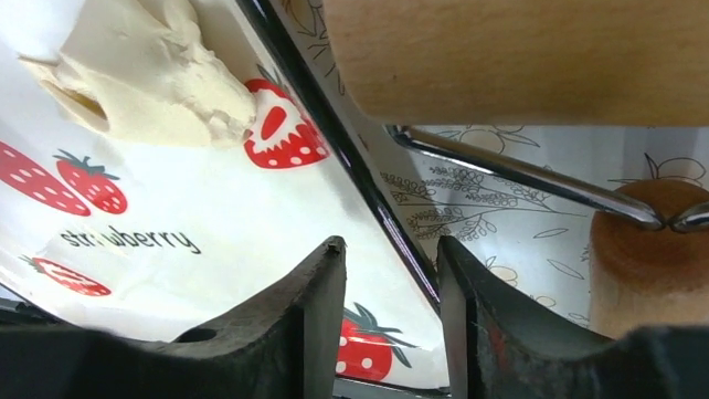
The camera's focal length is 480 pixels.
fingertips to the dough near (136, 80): 8 centimetres
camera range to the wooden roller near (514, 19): 5 centimetres
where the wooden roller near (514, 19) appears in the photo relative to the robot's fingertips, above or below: above
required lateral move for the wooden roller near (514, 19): right
